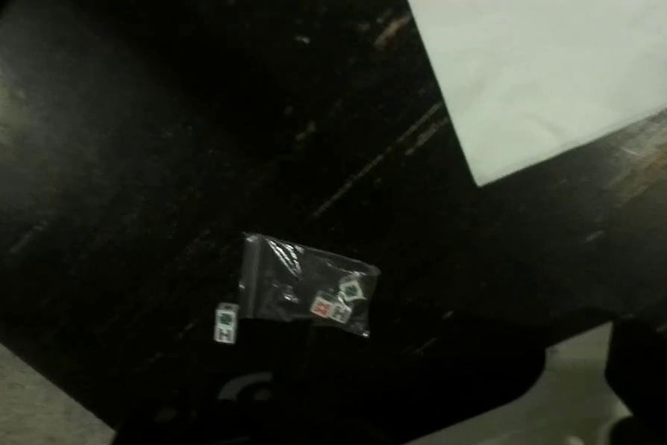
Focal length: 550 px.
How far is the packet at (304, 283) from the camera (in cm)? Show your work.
True size ≈ 11.6 cm
Edge pixels: (240, 274), (372, 294)
Size in pixels = √((372 - 240)² + (294 - 274)²) = 134 px
Distance from the camera = focal length · true size / size in pixels = 550 · 11.6 / 134 = 47.6 cm
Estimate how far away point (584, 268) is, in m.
0.460
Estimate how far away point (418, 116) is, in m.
0.418
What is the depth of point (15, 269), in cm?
49.2
